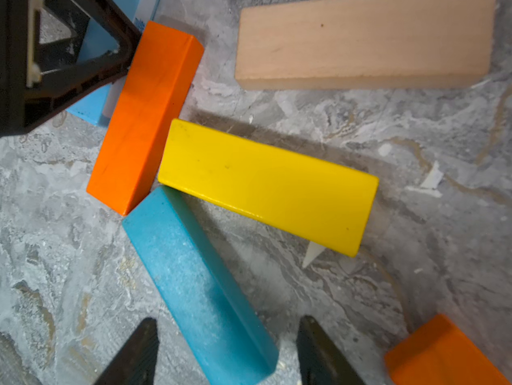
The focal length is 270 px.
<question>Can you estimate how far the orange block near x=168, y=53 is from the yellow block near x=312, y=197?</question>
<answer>around 91 millimetres</answer>
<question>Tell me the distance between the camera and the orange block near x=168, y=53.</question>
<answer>around 132 millimetres</answer>
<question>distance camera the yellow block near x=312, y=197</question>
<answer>around 107 millimetres</answer>
